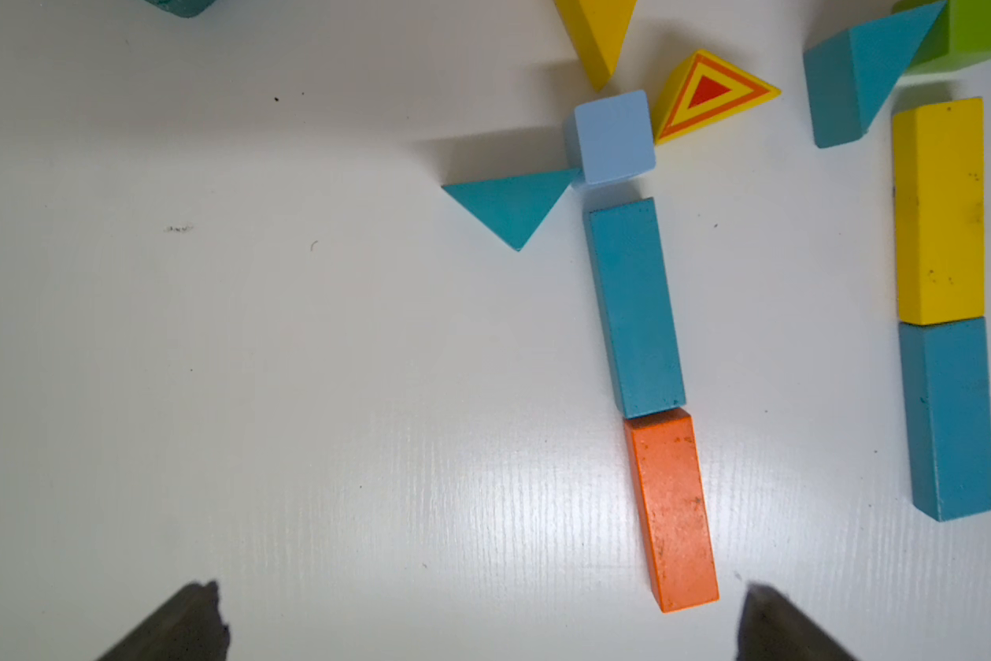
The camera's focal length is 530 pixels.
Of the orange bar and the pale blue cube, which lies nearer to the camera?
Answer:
pale blue cube
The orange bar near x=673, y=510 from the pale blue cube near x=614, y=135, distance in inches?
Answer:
6
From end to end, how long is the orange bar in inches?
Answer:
4
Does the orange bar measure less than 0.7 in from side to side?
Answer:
No
